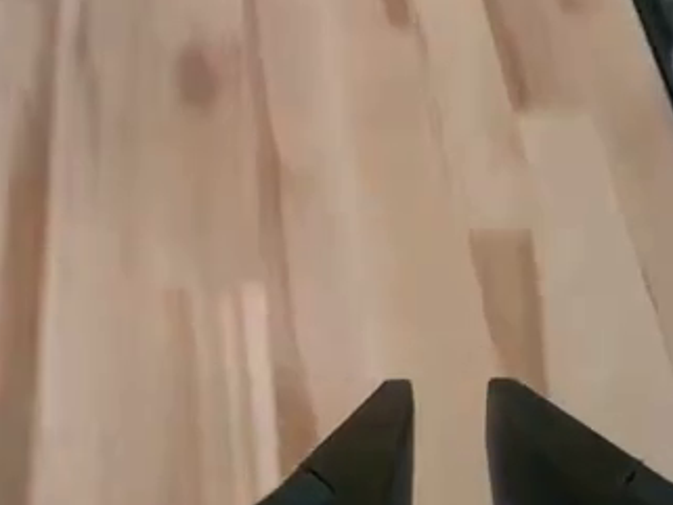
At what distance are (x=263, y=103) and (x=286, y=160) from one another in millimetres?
34

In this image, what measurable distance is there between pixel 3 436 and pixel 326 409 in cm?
11.8

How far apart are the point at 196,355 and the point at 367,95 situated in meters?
0.155

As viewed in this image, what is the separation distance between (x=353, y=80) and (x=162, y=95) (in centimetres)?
9.2

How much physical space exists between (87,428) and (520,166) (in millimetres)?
226

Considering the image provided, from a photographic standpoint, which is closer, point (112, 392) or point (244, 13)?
point (112, 392)

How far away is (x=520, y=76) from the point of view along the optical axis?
35.9 cm

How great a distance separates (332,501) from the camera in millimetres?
64

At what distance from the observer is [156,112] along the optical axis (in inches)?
12.83

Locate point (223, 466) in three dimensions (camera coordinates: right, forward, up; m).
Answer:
(-0.042, 0.255, -0.080)

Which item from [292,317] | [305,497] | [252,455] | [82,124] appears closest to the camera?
[305,497]

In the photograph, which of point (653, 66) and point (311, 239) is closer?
point (311, 239)

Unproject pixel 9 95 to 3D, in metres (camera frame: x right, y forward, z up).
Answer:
(-0.146, 0.322, 0.070)

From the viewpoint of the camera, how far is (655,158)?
344 mm

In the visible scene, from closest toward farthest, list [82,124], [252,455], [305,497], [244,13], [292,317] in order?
[305,497]
[252,455]
[292,317]
[82,124]
[244,13]

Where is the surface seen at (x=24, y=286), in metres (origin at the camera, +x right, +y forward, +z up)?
(-0.124, 0.281, -0.014)

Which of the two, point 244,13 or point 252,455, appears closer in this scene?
point 252,455

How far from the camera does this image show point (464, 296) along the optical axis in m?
0.297

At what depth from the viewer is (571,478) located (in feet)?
0.222

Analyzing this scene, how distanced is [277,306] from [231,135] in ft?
0.291

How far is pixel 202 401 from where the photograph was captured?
266 mm

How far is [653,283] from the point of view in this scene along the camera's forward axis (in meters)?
0.310

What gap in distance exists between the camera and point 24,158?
0.308 metres
